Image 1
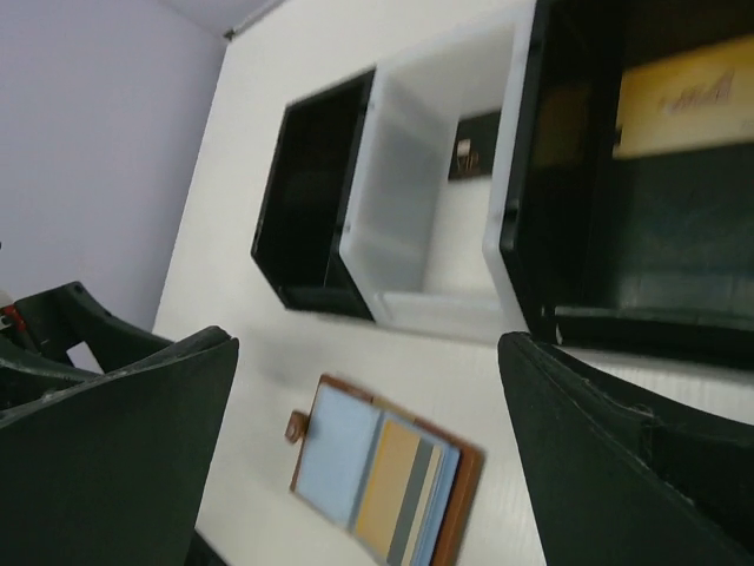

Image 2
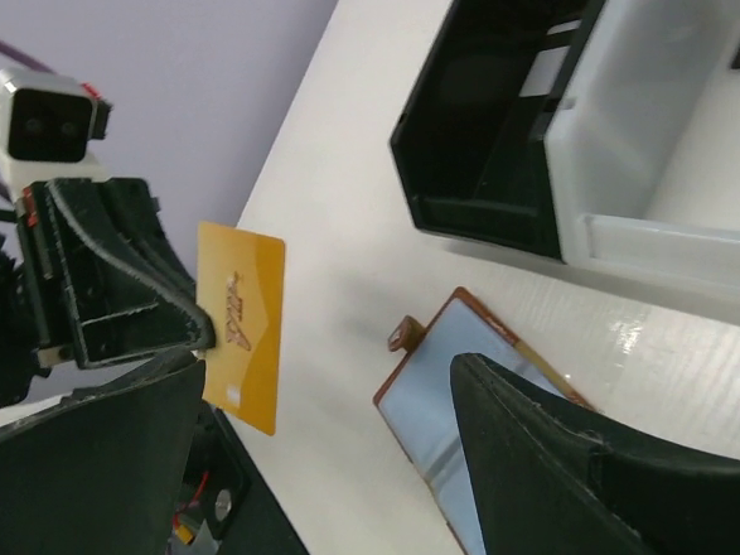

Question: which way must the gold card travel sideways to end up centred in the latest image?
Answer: right

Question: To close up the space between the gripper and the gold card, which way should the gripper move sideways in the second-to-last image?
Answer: right

